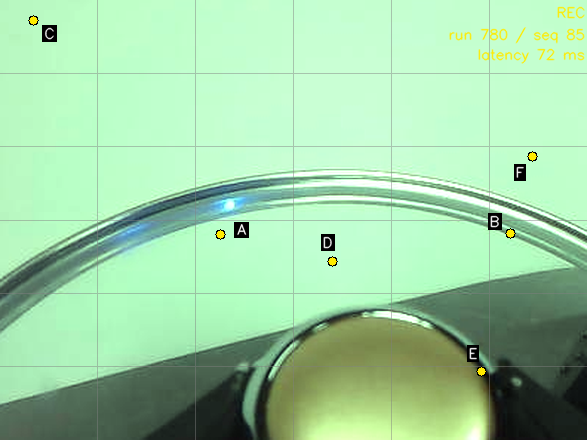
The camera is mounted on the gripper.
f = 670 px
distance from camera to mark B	210 mm
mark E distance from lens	102 mm
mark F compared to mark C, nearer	mark C
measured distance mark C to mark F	633 mm
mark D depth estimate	882 mm
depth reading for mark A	839 mm
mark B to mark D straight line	674 mm
